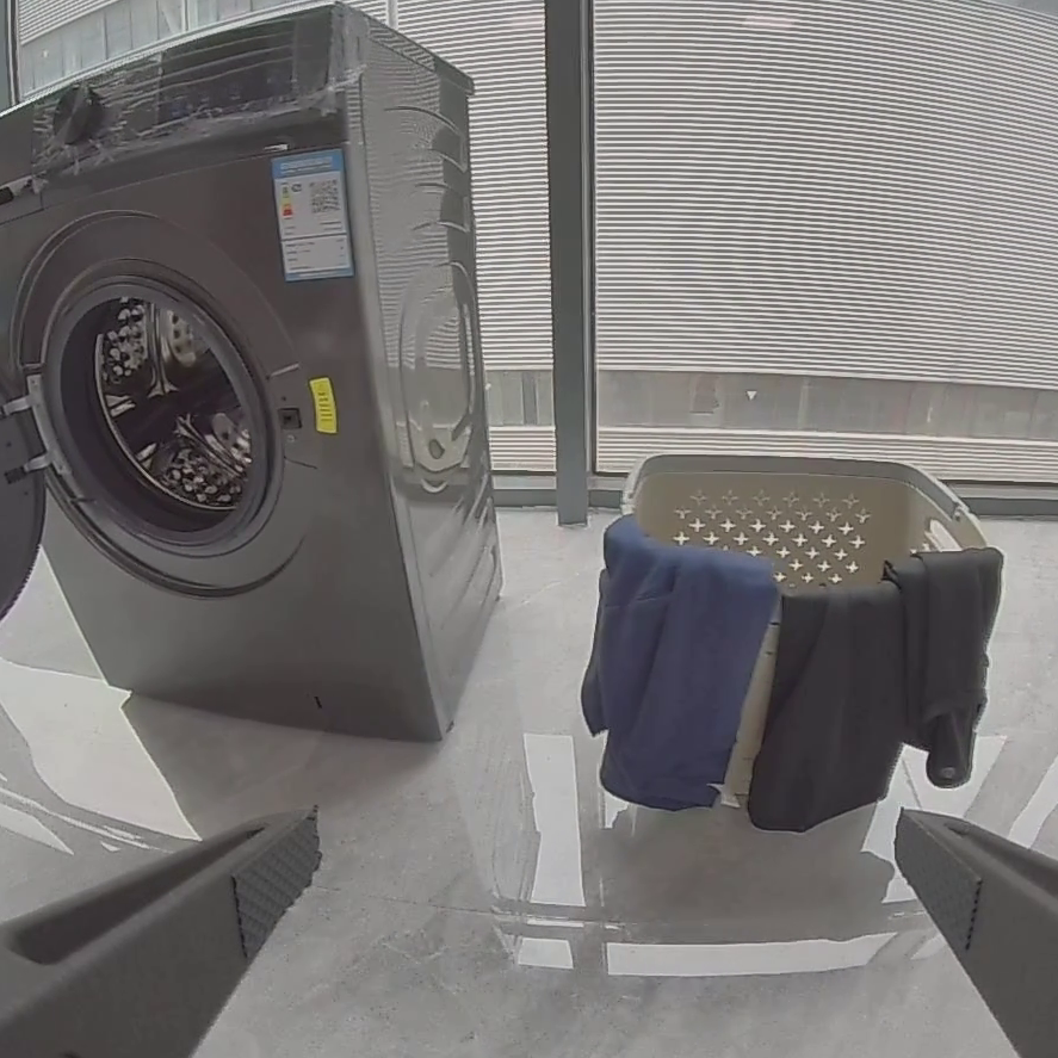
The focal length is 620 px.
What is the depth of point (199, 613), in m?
0.711
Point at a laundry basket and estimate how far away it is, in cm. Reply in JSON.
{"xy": [823, 521], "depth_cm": 78.3}
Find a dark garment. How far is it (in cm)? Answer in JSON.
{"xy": [951, 592], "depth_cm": 51.7}
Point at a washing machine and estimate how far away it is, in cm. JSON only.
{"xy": [211, 388], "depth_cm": 67.8}
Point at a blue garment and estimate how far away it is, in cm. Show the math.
Pixel: (680, 611)
Edge pixels: (593, 647), (746, 693)
Size in the image = √((746 − 593)² + (693 − 647)²) = 160 px
True size ≈ 15.1 cm
Depth = focal length × true size ÷ size in the image = 620 × 15.1 ÷ 160 = 58.5 cm
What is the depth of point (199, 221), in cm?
48.3
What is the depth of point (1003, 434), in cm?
133.4
